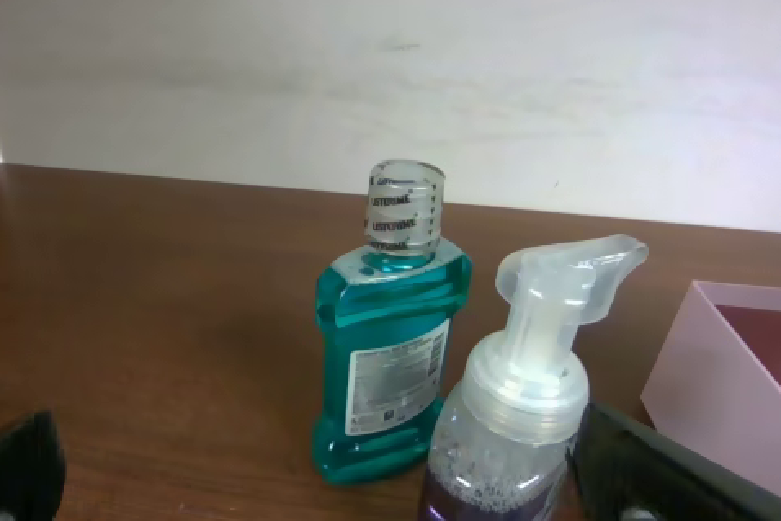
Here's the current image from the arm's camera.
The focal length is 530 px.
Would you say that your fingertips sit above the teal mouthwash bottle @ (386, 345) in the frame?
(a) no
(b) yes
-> a
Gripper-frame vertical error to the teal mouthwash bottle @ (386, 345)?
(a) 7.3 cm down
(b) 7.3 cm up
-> a
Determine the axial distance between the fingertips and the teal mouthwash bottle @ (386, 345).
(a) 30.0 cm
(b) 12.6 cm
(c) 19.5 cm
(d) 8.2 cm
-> b
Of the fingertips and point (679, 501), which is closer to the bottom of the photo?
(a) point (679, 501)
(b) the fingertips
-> a
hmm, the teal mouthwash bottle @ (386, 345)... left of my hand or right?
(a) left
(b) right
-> b
